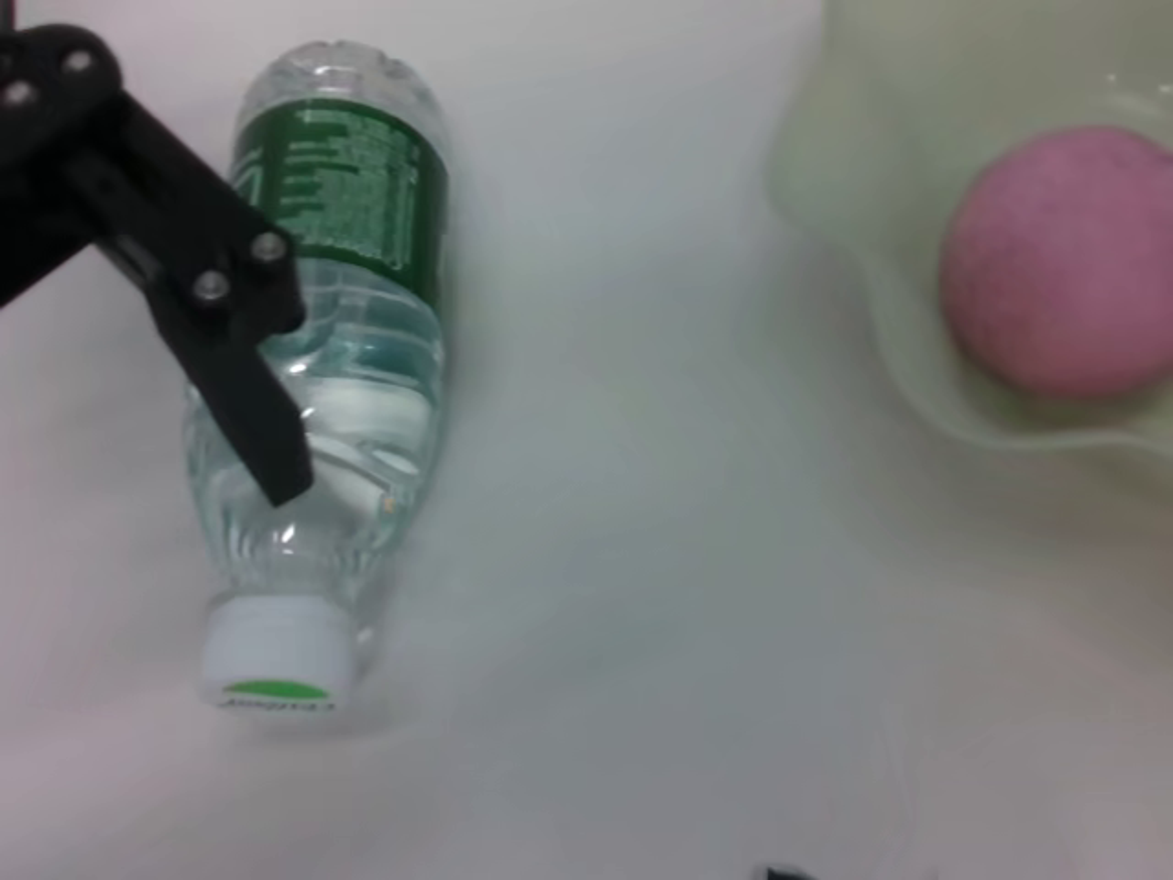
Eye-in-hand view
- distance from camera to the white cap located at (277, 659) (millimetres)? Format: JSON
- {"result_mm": 224}
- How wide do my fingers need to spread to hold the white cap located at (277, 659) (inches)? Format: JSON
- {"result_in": 1.2}
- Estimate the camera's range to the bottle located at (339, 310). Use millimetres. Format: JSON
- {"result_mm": 254}
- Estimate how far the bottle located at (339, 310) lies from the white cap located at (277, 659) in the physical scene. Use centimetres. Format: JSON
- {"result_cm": 8.0}
